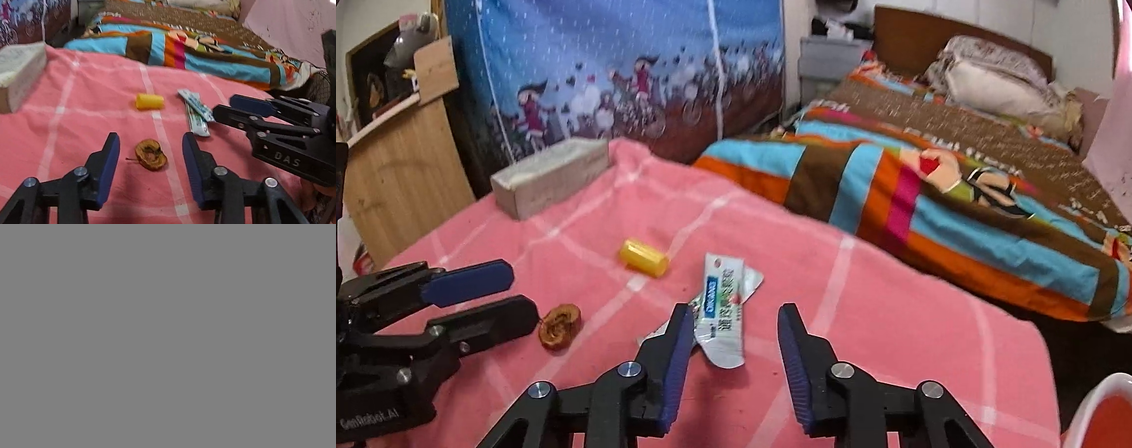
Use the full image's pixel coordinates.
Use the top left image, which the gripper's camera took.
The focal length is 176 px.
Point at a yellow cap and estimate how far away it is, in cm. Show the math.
Pixel: (149, 102)
Opposite edges: (135, 102), (164, 102)
Size in the image = 164 − 135 = 29 px
Real size ≈ 3.2 cm
Distance = focal length × real size ÷ size in the image = 176 × 3.2 ÷ 29 = 19.4 cm
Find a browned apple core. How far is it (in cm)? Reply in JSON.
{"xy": [150, 154], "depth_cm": 14.0}
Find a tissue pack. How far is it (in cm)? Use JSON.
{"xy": [5, 79], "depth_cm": 14.2}
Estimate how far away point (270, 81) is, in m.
0.590
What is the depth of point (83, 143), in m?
0.140
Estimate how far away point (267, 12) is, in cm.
123.8
